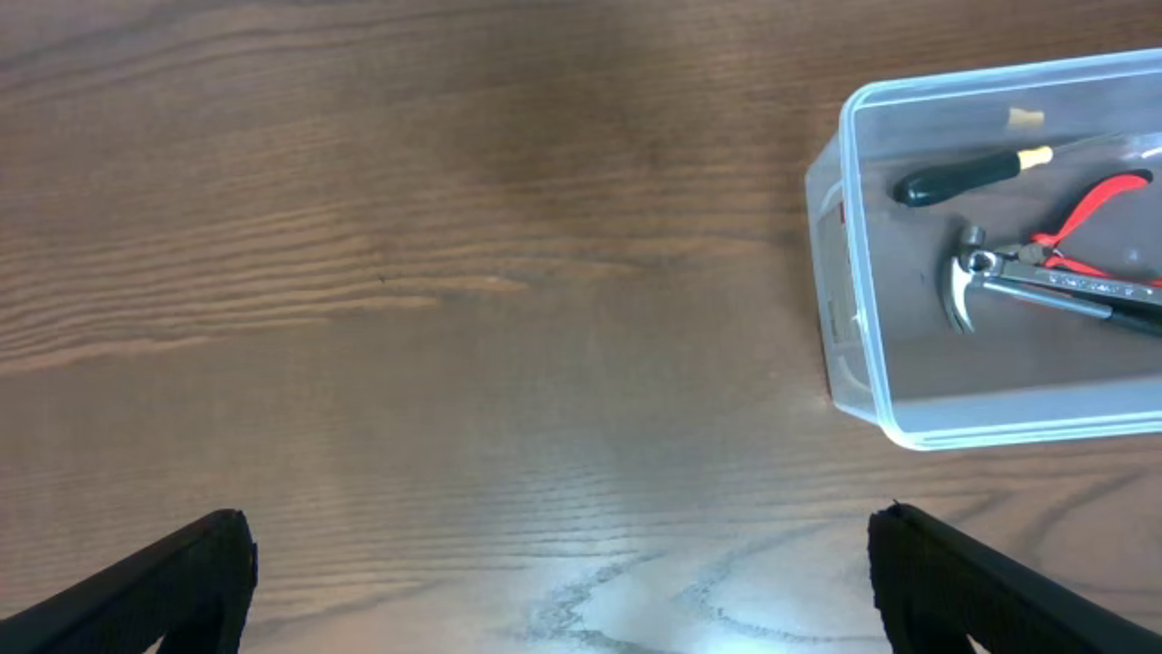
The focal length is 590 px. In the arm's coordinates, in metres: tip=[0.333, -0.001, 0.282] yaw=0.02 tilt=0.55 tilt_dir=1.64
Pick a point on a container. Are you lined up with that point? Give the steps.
Container: pixel (1050, 378)
Spot straight below the gripper: (596, 423)
Gap right in the picture ≈ 0.296 m
Gap up in the picture ≈ 0.031 m
Picture right, in the arm's axes = (cos(yaw), sin(yaw)) = (cos(0.02), sin(0.02)) = (1.000, 0.020)
Picture up, in the arm's axes = (-sin(yaw), cos(yaw)) = (-0.020, 1.000)
Move = gap right × picture right + gap up × picture up = 0.296 × (1.000, 0.020) + 0.031 × (-0.020, 1.000) = (0.295, 0.037) m
Target = tip + move = (0.333, -0.001) + (0.295, 0.037) = (0.628, 0.036) m
Length of the move = √(0.295² + 0.037²) = 0.297 m
Lined up (within 0.02 m)? 0.297 ≥ 0.02, so no
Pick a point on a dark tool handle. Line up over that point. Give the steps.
Dark tool handle: pixel (934, 184)
Spot straight below the gripper: (596, 423)
Gap right in the picture ≈ 0.214 m
Gap up in the picture ≈ 0.153 m
Picture right, in the arm's axes = (cos(yaw), sin(yaw)) = (cos(0.02), sin(0.02)) = (1.000, 0.020)
Picture up, in the arm's axes = (-sin(yaw), cos(yaw)) = (-0.020, 1.000)
Move = gap right × picture right + gap up × picture up = 0.214 × (1.000, 0.020) + 0.153 × (-0.020, 1.000) = (0.211, 0.157) m
Target = tip + move = (0.333, -0.001) + (0.211, 0.157) = (0.544, 0.156) m
Length of the move = √(0.211² + 0.157²) = 0.263 m
Lined up to begin with (within 0.02 m)? 0.263 ≥ 0.02, so no
